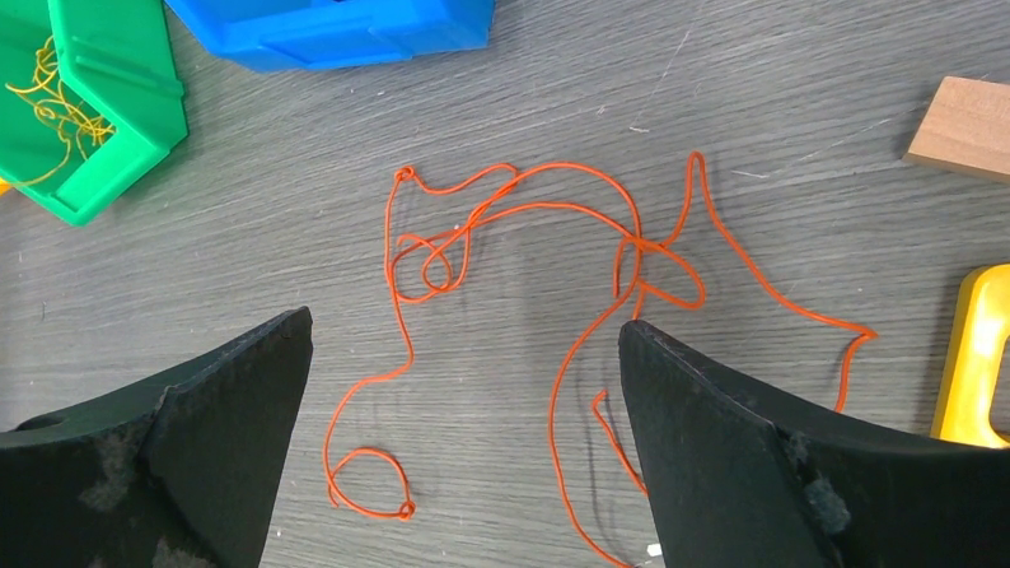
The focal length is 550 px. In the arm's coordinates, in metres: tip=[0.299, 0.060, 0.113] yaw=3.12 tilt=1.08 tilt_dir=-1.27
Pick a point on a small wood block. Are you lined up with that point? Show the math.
Small wood block: at (963, 135)
Spot straight below the gripper: (588, 326)
Offset right in the image ≈ 0.126 m
Offset up in the image ≈ 0.059 m
Image right, in the arm's axes = (cos(yaw), sin(yaw)) = (cos(3.12), sin(3.12)) = (-1.000, 0.022)
Image up, in the arm's axes = (-sin(yaw), cos(yaw)) = (-0.022, -1.000)
Move = offset right * image right + offset up * image up = 0.126 * (-1.000, 0.022) + 0.059 * (-0.022, -1.000) = (-0.127, -0.056) m
Target = tip + move = (0.299, 0.060) + (-0.127, -0.056) = (0.172, 0.004) m
Distance to move = sqrt((-0.127)^2 + (-0.056)^2) = 0.139 m
Lined up (within 0.02 m)? 0.139 >= 0.02, so no
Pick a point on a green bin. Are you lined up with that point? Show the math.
Green bin: at (98, 13)
Spot straight below the gripper: (588, 326)
Offset right in the image ≈ -0.300 m
Offset up in the image ≈ 0.200 m
Image right, in the arm's axes = (cos(yaw), sin(yaw)) = (cos(3.12), sin(3.12)) = (-1.000, 0.022)
Image up, in the arm's axes = (-sin(yaw), cos(yaw)) = (-0.022, -1.000)
Move = offset right * image right + offset up * image up = -0.300 * (-1.000, 0.022) + 0.200 * (-0.022, -1.000) = (0.296, -0.207) m
Target = tip + move = (0.299, 0.060) + (0.296, -0.207) = (0.595, -0.147) m
Distance to move = sqrt(0.296^2 + (-0.207)^2) = 0.361 m
Lined up (within 0.02 m)? 0.361 >= 0.02, so no
